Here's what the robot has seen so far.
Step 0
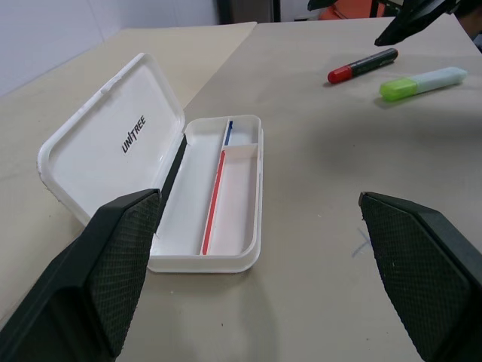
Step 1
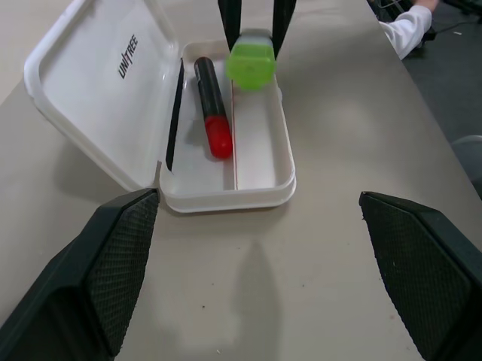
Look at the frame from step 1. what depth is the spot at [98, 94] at 159 millimetres.
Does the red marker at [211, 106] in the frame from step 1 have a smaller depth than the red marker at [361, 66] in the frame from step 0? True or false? True.
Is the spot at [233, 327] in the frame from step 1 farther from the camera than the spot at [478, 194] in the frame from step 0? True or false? False.
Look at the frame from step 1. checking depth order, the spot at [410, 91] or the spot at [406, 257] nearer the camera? The spot at [406, 257].
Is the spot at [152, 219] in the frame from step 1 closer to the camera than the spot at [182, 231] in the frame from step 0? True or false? True.
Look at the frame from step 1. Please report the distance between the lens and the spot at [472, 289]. 56 millimetres.
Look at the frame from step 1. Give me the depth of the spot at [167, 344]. 147 millimetres.
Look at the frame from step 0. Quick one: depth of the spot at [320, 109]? 361 millimetres.
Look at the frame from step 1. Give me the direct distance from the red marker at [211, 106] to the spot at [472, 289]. 198 millimetres.
